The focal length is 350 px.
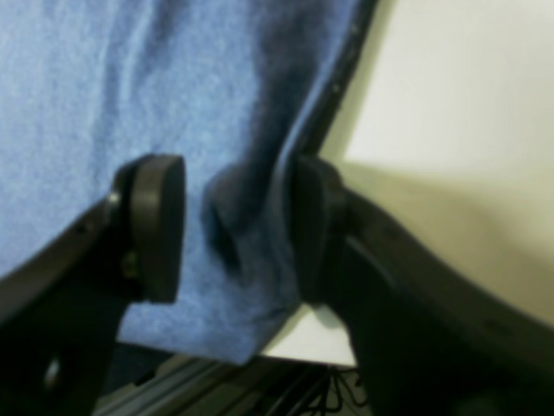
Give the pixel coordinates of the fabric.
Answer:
(92, 97)

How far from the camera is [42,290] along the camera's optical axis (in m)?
0.057

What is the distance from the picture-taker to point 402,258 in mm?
73

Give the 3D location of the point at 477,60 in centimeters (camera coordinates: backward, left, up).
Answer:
(-9.3, -4.9, 3.7)

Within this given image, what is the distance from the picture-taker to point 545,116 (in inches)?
3.46

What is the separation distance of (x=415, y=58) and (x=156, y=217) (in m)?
0.081

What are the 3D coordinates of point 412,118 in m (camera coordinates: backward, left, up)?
(-0.102, -0.037, 0.025)

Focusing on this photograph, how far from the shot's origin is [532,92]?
0.290 ft

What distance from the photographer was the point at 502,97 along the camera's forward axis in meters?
0.091

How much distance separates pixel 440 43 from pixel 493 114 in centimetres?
2.3

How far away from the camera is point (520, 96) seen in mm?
90

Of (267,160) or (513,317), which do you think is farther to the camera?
(267,160)

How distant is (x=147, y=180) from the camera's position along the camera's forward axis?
0.275 ft

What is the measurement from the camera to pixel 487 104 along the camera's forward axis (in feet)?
0.305

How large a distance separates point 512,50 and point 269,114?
6.2cm

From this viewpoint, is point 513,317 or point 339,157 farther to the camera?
point 339,157
